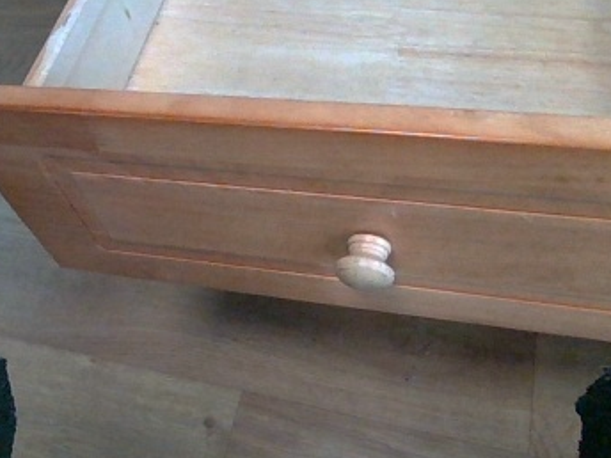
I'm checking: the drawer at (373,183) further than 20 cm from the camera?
Yes

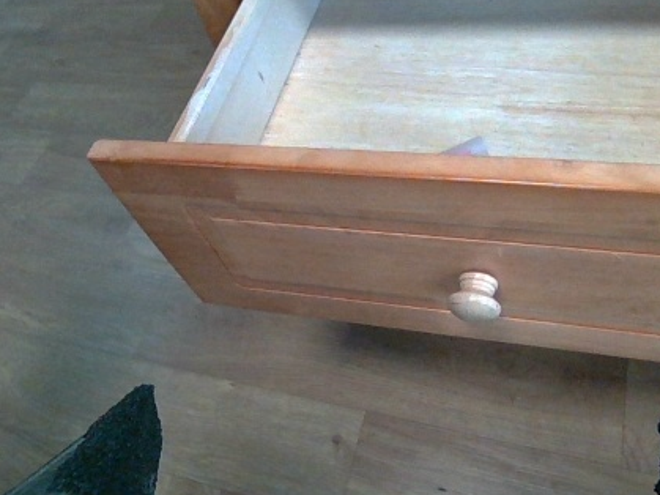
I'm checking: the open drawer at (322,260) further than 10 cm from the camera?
Yes

